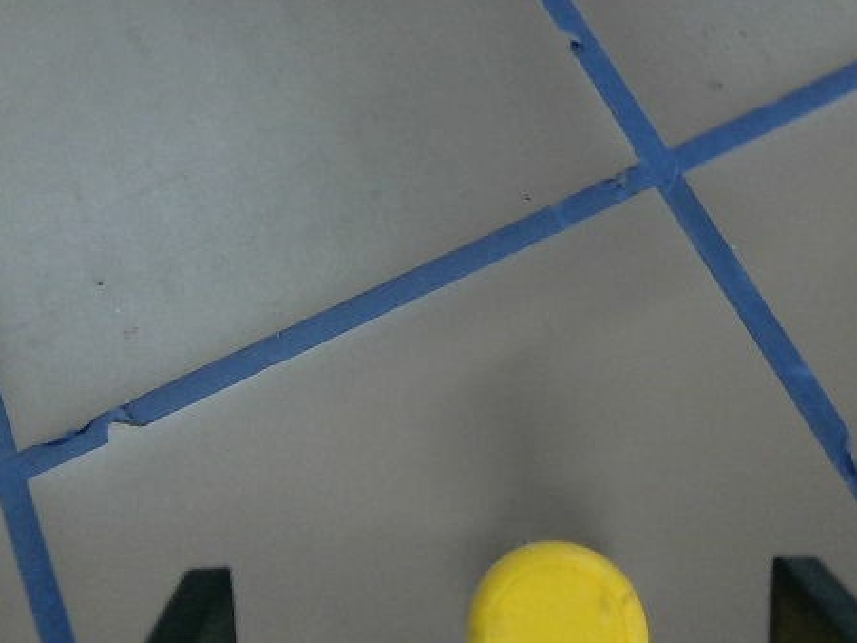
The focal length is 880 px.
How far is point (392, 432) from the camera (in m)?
0.282
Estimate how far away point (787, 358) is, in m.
0.278
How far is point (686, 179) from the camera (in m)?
0.302
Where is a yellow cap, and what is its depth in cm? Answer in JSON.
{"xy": [555, 613], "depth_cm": 19.2}
